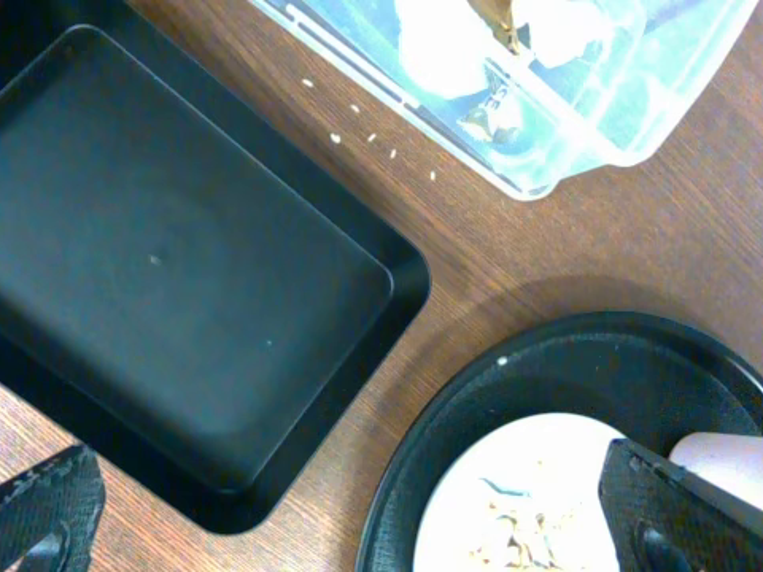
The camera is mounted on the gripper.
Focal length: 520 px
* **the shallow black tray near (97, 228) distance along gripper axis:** 0.211 m
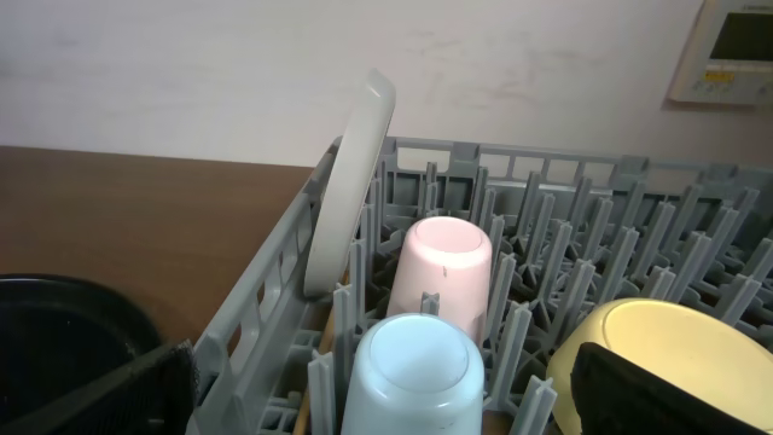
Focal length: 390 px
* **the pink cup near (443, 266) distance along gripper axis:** 0.134 m
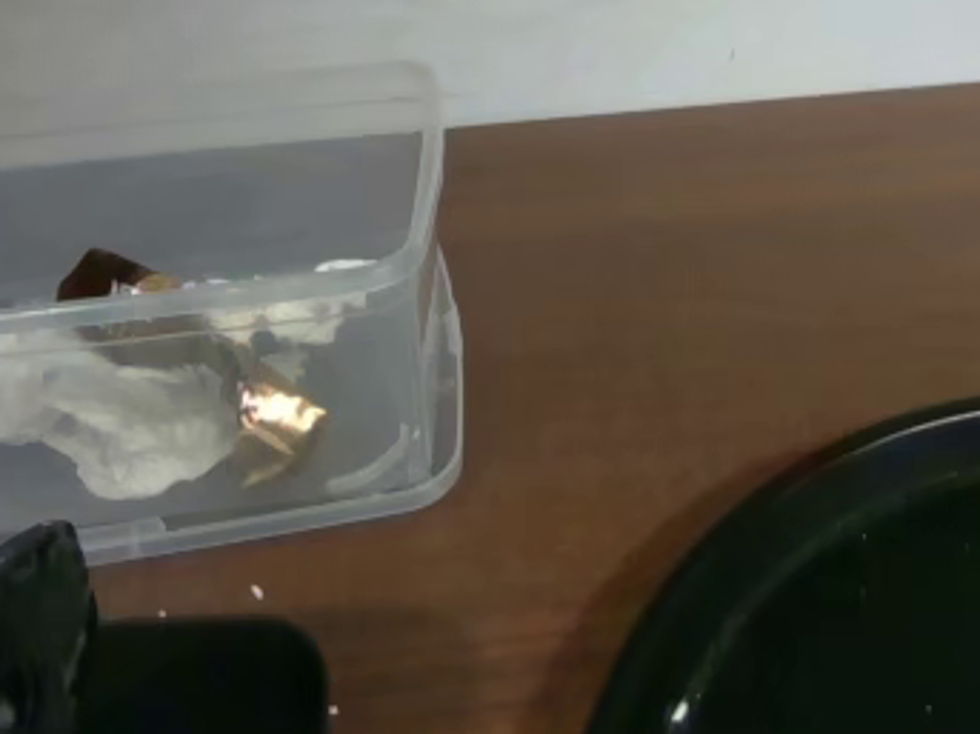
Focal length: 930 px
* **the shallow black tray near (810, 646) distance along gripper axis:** 0.120 m
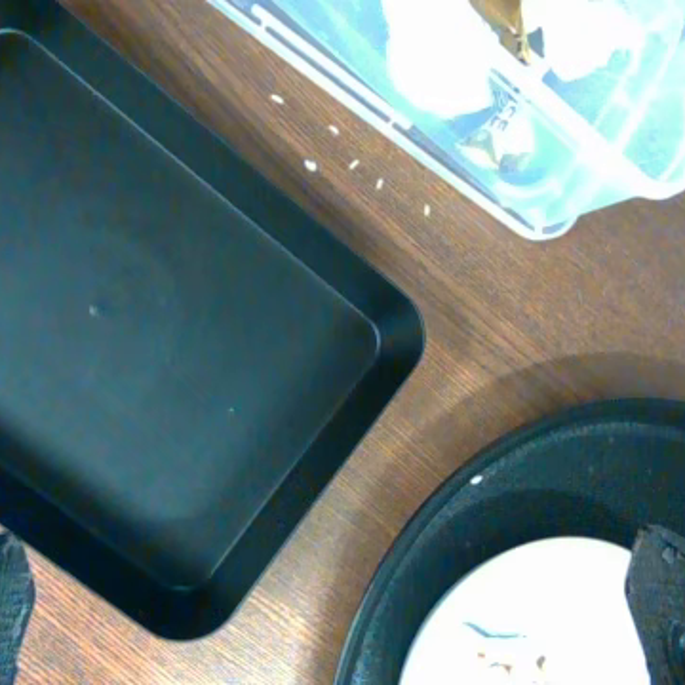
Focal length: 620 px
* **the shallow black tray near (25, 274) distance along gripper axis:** 0.210 m
